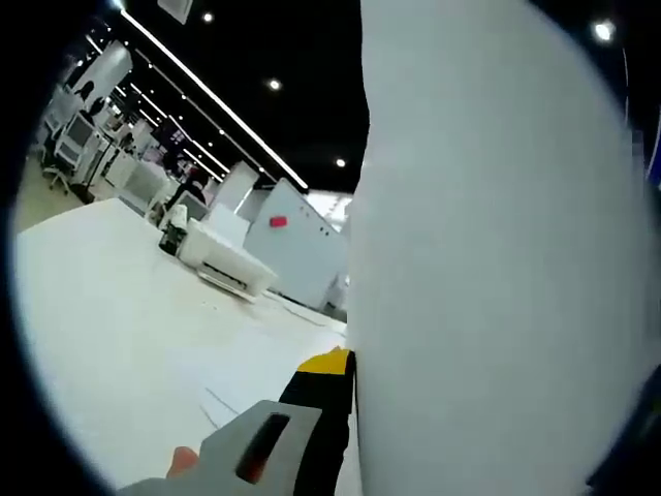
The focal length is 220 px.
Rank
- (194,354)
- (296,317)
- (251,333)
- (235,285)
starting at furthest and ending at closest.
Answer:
(296,317) > (235,285) > (251,333) > (194,354)

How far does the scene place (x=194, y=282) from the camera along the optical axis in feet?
1.785

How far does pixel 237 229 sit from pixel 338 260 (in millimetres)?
917

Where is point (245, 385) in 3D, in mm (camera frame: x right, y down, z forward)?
(-169, 221, 272)

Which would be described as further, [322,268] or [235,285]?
[322,268]

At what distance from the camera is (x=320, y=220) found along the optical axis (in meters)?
1.490

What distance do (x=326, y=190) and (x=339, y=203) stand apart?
0.675 metres

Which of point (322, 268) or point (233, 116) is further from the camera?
point (233, 116)

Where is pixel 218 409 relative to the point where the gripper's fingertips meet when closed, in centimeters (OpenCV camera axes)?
(-16.2, 15.2, 5.5)

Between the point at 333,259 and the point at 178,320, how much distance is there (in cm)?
141.6

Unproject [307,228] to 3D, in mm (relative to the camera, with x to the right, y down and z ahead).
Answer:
(-279, -136, 1427)

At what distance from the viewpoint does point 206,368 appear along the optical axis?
24.5 centimetres

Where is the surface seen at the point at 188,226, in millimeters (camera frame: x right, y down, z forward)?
(-566, -79, 610)

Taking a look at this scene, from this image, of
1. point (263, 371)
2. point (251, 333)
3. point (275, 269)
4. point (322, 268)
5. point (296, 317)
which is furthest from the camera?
point (322, 268)

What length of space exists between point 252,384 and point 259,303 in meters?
0.603

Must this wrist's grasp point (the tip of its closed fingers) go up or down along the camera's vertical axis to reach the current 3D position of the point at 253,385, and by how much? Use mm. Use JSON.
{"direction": "down", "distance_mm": 180}

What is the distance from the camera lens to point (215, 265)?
72.3cm

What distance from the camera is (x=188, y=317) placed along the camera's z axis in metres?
0.345

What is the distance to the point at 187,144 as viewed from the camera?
2160mm

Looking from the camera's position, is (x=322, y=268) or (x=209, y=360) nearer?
(x=209, y=360)

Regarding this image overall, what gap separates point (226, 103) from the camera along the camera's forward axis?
9.135ft

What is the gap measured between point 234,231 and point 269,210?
256 mm

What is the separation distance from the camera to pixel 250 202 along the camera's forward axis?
16.491 feet

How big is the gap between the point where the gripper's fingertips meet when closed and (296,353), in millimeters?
526

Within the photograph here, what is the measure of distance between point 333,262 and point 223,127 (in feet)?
15.071

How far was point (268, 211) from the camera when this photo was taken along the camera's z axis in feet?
3.824
